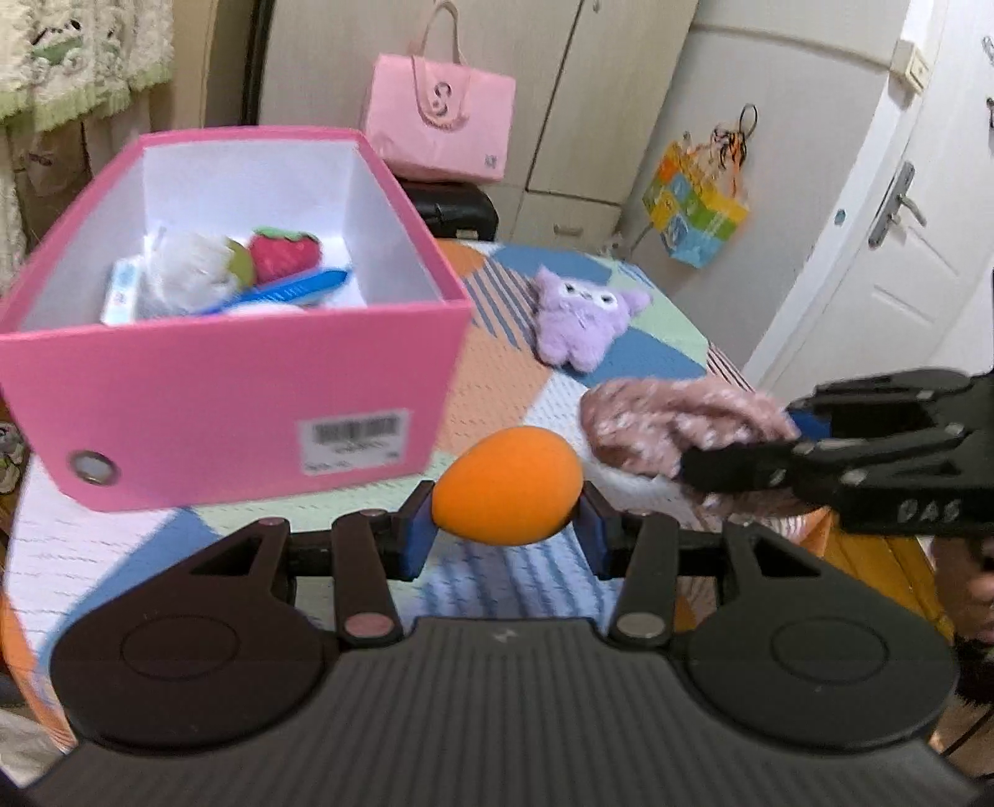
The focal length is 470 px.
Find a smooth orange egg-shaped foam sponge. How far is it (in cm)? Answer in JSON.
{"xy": [512, 491], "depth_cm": 12.8}
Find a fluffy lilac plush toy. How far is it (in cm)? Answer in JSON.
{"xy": [578, 320], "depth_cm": 34.5}
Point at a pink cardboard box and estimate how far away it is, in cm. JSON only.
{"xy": [191, 410], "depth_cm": 14.8}
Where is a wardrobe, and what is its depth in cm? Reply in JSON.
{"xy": [591, 66], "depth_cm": 97.1}
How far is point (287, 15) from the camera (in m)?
0.660
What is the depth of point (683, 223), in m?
0.952
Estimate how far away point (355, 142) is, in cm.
35.2
